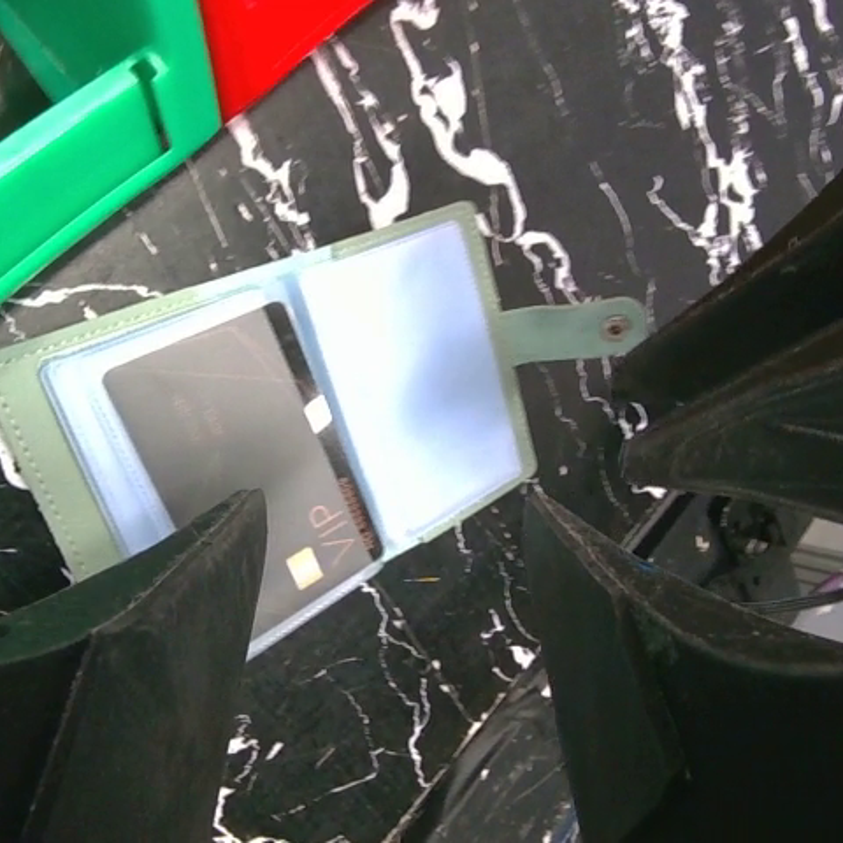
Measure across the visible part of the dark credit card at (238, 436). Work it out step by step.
True size ≈ 8.4 cm
Edges: (189, 338), (318, 596)
Size in pixels = √((318 − 189)² + (596 − 338)²) = 288 px
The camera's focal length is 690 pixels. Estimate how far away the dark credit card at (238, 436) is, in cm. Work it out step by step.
Depth = focal length × true size ÷ size in pixels = 690 × 8.4 ÷ 288 = 20.1 cm
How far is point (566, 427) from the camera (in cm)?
28.4
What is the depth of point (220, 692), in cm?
11.0
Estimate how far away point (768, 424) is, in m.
0.158
